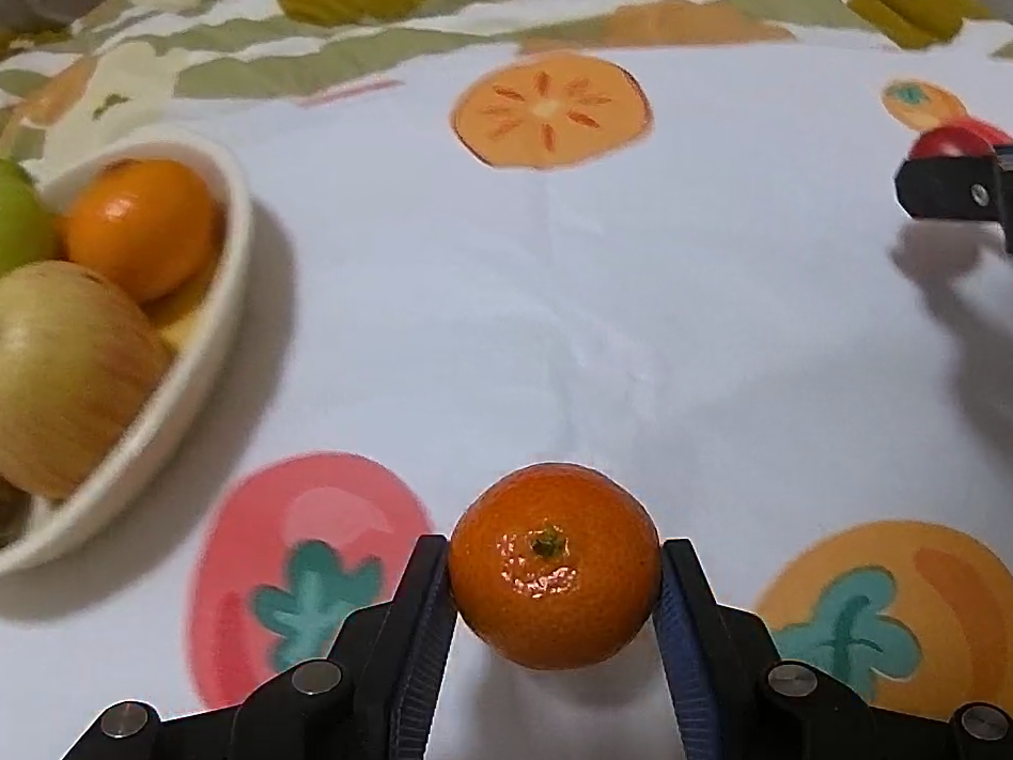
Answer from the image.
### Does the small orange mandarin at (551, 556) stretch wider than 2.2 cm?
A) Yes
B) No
A

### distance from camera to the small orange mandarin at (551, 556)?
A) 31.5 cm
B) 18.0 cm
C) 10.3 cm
C

